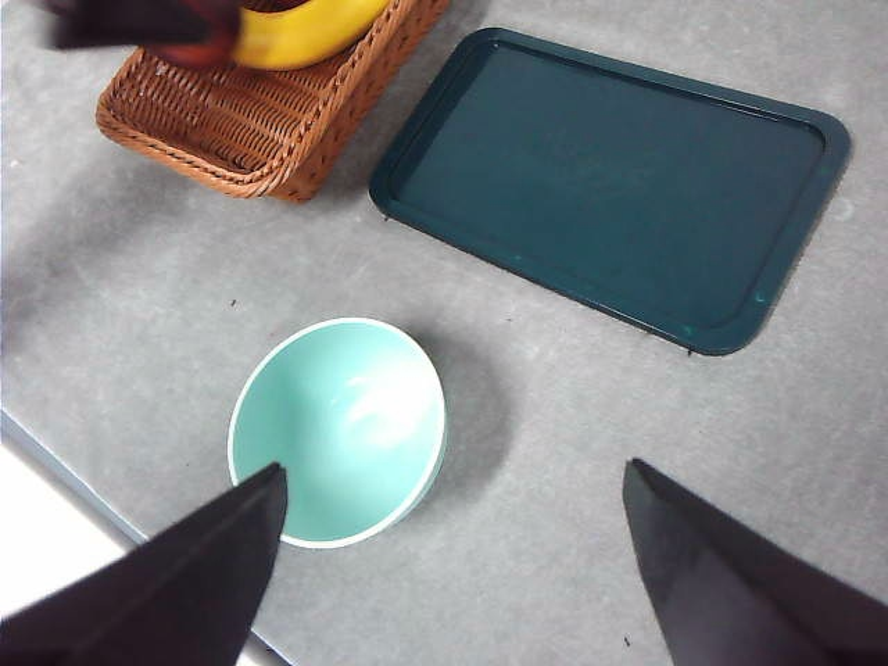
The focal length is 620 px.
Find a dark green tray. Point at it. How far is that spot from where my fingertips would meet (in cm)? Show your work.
Where the fingertips would meet: pixel (459, 481), depth ≈ 12.3 cm
Dark green tray: pixel (611, 181), depth ≈ 38.9 cm
Forward = object depth - fingertip depth = 38.9 - 12.3 = 26.6 cm
Right of the fingertips ≈ 9.6 cm
Down from the fingertips ≈ -12.3 cm
Distance = √(forward² + right² + down²) = √(26.6² + 9.6² + (-12.3)²) = 30.8 cm
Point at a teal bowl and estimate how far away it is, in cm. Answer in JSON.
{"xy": [339, 430], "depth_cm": 37.9}
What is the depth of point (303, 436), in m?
0.363
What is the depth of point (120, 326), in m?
0.456
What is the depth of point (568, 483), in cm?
33.4
